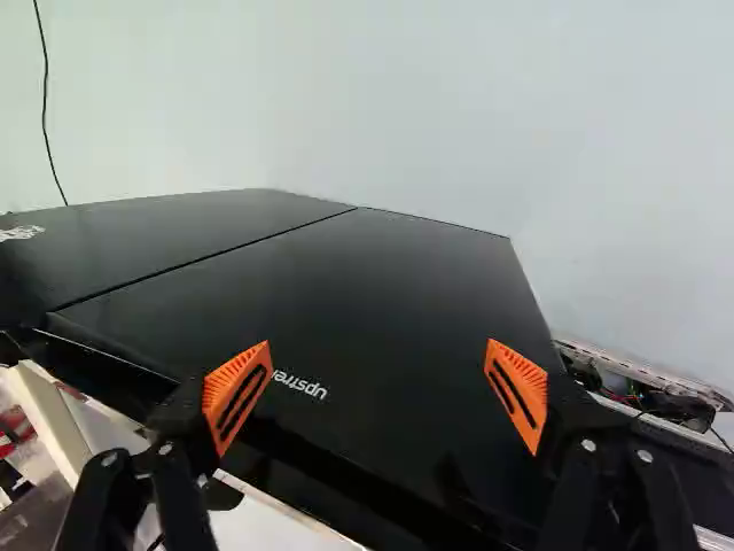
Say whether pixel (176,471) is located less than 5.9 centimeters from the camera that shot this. no
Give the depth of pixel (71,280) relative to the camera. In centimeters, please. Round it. 28 centimeters
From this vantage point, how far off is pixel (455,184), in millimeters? 785 millimeters
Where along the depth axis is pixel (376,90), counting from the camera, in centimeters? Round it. 76 centimeters
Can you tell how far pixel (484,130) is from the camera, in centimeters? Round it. 72 centimeters
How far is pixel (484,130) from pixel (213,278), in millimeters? 737 millimeters
